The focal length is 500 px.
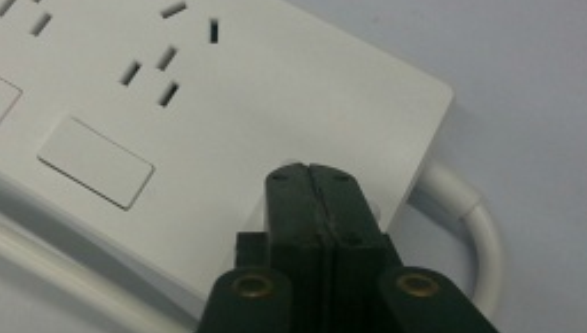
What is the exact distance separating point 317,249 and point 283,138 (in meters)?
0.065

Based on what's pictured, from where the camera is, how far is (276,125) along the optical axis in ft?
0.454

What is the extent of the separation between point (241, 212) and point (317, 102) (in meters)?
0.038

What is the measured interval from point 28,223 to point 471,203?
13.4 cm

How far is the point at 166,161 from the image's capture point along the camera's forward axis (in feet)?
0.435

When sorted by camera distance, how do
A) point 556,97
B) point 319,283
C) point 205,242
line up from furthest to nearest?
point 556,97 > point 205,242 > point 319,283

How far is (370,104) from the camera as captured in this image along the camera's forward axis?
0.469 ft

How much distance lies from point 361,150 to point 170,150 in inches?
2.04

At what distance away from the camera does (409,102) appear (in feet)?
0.473

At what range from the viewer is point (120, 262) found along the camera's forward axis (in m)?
0.147

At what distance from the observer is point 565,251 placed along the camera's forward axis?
16.0 centimetres

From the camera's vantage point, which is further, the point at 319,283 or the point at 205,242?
the point at 205,242

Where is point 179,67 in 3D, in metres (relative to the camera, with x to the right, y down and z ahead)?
(-0.032, -0.028, 0.141)

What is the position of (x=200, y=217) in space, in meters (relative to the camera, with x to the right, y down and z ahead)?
(-0.024, 0.013, 0.129)

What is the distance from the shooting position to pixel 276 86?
0.142 m

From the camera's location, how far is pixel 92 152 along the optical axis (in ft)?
0.430

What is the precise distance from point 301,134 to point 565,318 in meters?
0.098

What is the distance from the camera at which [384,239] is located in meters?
0.077

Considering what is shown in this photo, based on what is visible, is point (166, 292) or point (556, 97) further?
point (556, 97)

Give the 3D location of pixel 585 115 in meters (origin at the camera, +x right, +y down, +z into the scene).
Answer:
(0.099, -0.017, 0.175)

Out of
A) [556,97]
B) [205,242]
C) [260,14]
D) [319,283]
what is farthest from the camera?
[556,97]

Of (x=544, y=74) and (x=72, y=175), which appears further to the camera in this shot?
(x=544, y=74)

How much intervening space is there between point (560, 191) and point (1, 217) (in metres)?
0.179
